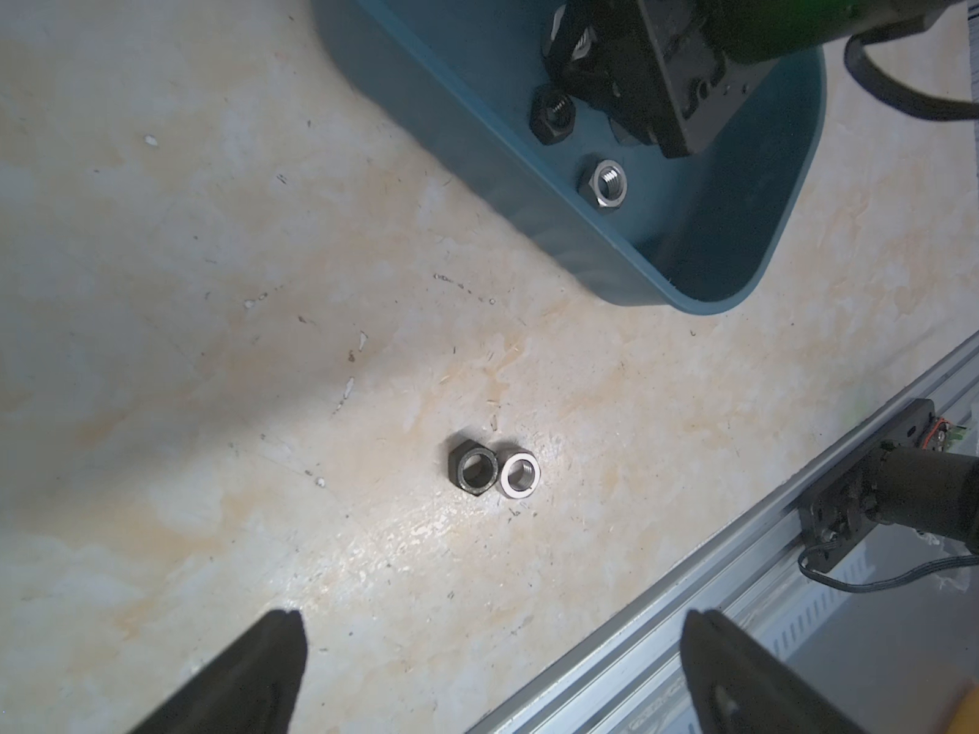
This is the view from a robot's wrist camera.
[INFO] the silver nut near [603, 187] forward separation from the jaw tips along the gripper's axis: 19.4cm.
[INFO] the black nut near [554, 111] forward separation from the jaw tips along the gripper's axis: 18.4cm.
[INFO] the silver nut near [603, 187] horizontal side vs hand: Right.
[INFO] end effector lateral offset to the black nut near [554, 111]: Right 3.8cm.
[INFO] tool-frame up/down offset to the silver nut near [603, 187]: Up 7.8cm.
